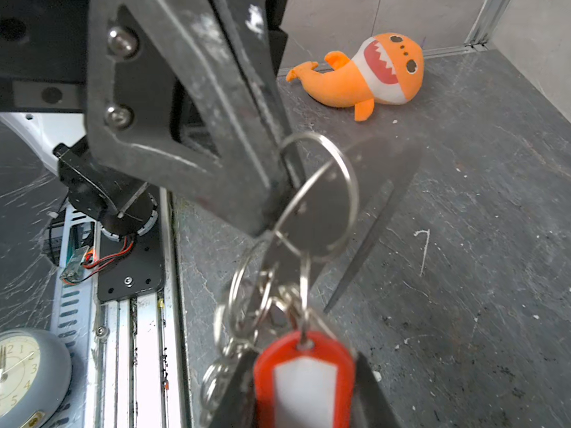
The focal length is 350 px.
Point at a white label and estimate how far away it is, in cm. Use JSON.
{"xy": [305, 377], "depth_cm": 7.2}
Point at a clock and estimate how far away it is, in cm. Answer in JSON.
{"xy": [6, 390], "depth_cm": 30.1}
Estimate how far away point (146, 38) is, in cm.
9.5
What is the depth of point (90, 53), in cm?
9.9
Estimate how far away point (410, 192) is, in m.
0.522
